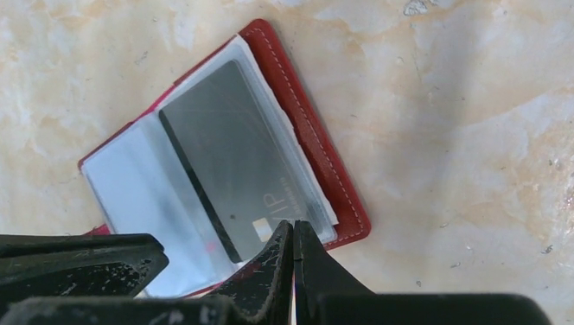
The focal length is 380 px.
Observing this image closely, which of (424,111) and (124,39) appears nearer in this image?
(424,111)

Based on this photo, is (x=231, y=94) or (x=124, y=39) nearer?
(x=231, y=94)

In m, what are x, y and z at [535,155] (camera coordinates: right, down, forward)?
(0.088, -0.003, 0.126)

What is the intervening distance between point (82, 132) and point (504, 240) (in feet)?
0.782

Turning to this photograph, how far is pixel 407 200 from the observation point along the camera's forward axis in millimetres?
151

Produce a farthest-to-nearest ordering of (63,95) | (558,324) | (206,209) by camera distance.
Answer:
(63,95)
(206,209)
(558,324)

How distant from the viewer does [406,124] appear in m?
0.145

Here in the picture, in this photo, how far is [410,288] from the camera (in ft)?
0.519

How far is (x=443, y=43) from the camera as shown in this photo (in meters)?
0.134

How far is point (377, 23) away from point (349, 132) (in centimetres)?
4.4

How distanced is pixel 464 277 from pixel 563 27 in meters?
0.097

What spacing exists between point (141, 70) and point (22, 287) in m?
0.119

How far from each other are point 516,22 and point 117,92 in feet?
0.646

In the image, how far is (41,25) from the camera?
0.772ft

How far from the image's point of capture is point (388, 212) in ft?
0.511

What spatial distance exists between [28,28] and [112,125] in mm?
87

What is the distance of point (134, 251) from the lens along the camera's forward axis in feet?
0.518

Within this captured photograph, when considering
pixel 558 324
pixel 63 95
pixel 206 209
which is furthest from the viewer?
pixel 63 95

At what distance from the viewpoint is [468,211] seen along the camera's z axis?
0.141 m

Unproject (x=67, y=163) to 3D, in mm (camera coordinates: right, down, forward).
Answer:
(-144, 1, 253)

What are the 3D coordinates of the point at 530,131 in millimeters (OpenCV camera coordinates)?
(85, -11, 126)

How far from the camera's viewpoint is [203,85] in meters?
0.174
